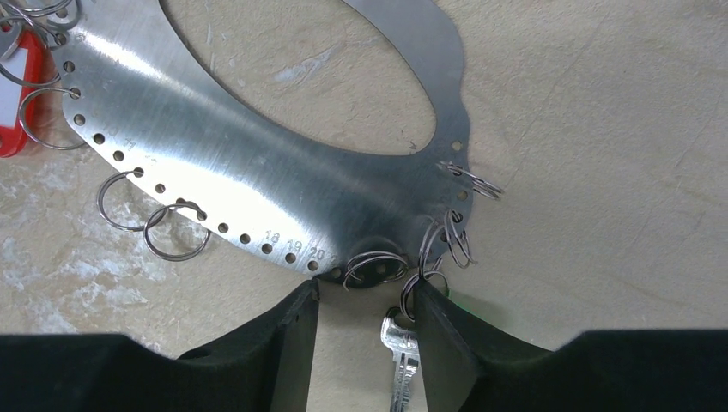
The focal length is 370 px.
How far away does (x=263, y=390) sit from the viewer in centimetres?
6.3

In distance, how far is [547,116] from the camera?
143 millimetres

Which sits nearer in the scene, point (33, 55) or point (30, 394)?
point (30, 394)

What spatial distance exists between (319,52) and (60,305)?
5.87 inches

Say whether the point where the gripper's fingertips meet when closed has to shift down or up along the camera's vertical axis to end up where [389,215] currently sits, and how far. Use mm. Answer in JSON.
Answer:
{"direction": "up", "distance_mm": 24}

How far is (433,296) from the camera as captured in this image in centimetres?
11.3

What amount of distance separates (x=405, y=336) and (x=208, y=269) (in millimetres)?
85

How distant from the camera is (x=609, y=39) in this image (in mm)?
139

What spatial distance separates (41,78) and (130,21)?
0.04 m

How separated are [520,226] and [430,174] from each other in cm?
4.2

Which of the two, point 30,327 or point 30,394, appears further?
point 30,327

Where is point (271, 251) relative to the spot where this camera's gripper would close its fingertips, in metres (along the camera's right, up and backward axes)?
(-0.038, 0.010, -0.002)

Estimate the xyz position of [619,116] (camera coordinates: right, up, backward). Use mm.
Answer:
(96, 37, -143)

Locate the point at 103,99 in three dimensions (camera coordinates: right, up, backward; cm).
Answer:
(-10.1, 4.2, -13.9)

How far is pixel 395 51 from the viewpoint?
0.455 feet

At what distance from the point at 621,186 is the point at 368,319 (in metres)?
0.12

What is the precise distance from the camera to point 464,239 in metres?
0.15

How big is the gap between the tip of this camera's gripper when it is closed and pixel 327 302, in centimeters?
2.1

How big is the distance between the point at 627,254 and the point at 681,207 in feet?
0.09

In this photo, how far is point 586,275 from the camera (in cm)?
15.3

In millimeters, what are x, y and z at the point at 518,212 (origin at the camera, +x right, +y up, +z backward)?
(59, -1, -149)

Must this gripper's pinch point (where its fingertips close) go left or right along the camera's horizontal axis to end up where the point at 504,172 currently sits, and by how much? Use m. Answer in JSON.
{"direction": "right", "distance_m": 0.054}

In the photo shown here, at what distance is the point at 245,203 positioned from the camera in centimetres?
14.6

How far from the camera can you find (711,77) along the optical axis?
141mm
